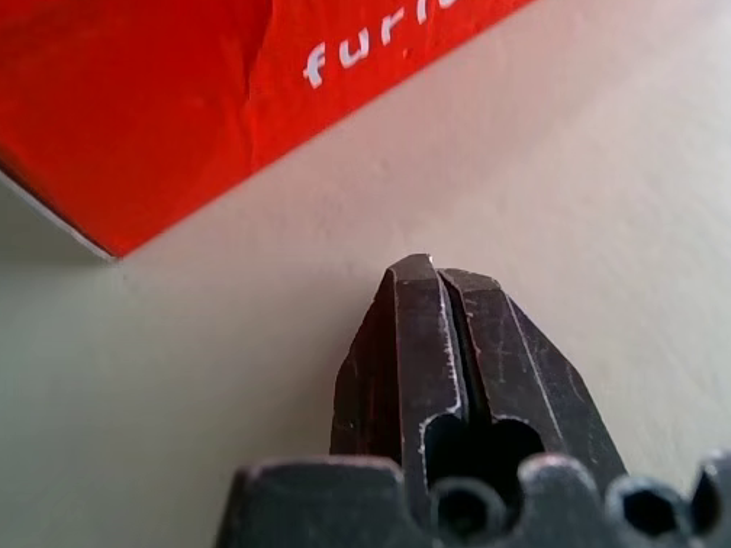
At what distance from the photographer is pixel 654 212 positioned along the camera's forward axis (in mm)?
122

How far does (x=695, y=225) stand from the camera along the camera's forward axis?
0.397 ft

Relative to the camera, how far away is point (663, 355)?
10.9 centimetres

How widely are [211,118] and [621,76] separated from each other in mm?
101

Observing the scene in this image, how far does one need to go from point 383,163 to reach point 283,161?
0.022 meters

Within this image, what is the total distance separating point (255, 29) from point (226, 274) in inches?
1.92

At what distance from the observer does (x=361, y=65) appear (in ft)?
0.380

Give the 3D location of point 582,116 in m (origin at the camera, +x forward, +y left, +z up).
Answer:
(0.133, -0.052, 0.038)

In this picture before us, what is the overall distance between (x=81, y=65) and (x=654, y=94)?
126 mm

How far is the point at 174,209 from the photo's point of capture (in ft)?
0.378

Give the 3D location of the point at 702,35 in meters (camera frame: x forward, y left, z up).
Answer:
(0.144, -0.090, 0.063)

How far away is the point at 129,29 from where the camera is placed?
0.075 m

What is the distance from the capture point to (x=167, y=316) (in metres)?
0.113

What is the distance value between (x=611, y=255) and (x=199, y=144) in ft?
0.279

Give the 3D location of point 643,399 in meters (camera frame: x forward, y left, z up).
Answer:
(0.105, -0.052, -0.024)

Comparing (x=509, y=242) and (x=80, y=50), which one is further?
(x=509, y=242)

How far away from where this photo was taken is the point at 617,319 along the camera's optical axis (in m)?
0.112

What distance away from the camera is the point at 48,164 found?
8.6 cm

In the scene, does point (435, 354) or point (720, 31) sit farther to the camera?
point (720, 31)

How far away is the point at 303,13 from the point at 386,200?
0.141 feet

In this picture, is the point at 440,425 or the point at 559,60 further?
the point at 559,60
